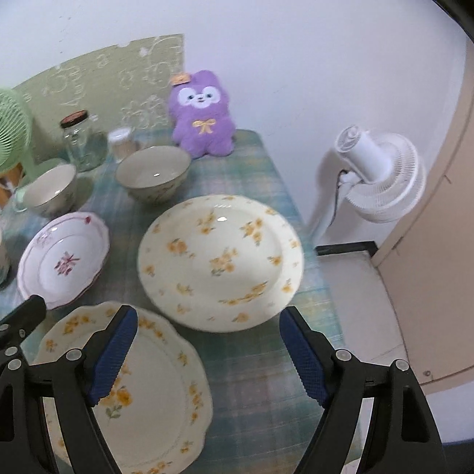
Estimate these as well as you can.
Is it accurate to tell a viewer of this photo that the white fan at (384, 183) sits on the right side of the red motif at (66, 262)? yes
If the white fan at (384, 183) got shoved away from the red motif at (66, 262), would it move to the right from the camera's view? yes
